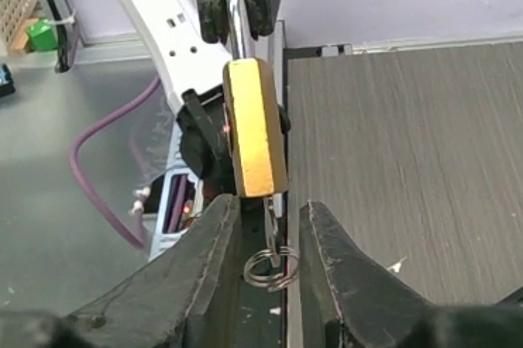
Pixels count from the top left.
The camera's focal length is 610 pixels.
- the brass padlock, width
- 0.012 meters
- Need depth of the brass padlock from the camera.
- 0.136 meters
- I'm curious how long the brass padlock is.
- 0.032 meters
